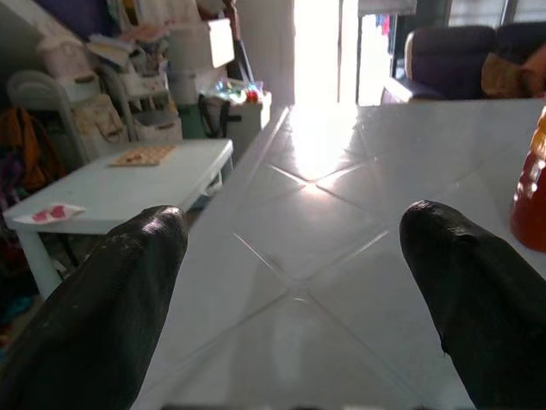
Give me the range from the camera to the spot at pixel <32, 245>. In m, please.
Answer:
1.033 meters
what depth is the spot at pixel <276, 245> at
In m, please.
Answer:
0.276 meters
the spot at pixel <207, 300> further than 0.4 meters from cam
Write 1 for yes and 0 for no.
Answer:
0
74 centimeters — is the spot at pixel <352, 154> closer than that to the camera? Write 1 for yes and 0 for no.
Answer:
1
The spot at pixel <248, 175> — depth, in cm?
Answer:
41.5 centimeters
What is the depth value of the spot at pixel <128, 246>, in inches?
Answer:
2.8 inches
